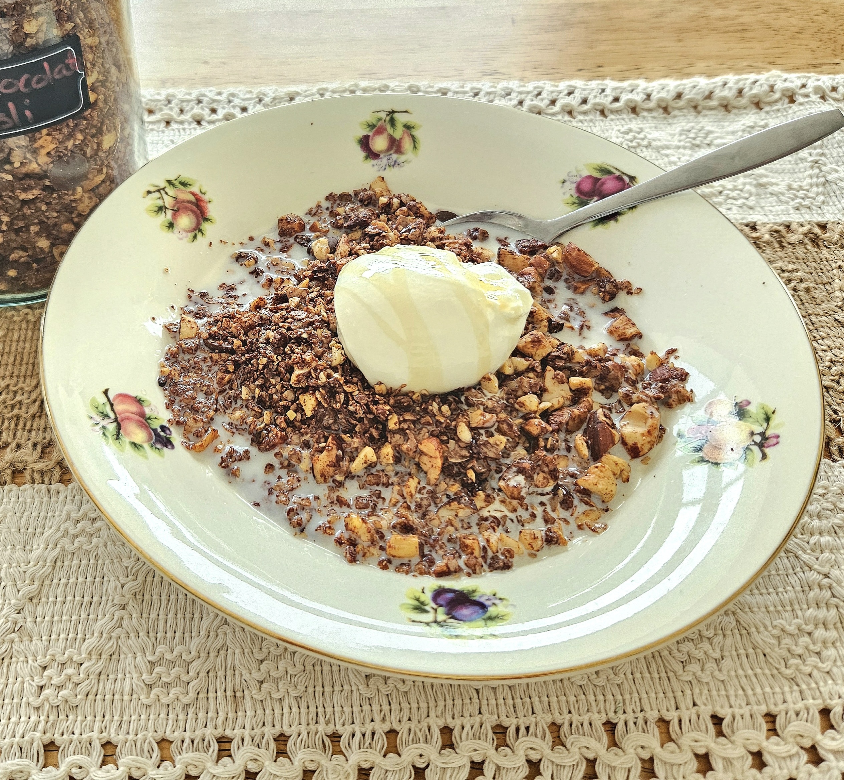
Work out which of the spot at pixel x=169, y=27 and the dollop of yoghurt is closer to the camera. -> That would be the dollop of yoghurt.
In this photo, does the chopped hazelnut at pixel x=640, y=429 lie less than 70 centimetres from the point the shot was taken from? -> Yes
Tell me the distance from the viewpoint to the spot at pixel x=286, y=537. Answer in cm. -> 32.0 centimetres from the camera.
Need depth of the spot at pixel x=804, y=351 from the camera. Answer in cm. -> Its depth is about 34.4 centimetres.
Checking: how far is the spot at pixel x=571, y=144 from my camera right now? Answer in cm. -> 40.9 centimetres.
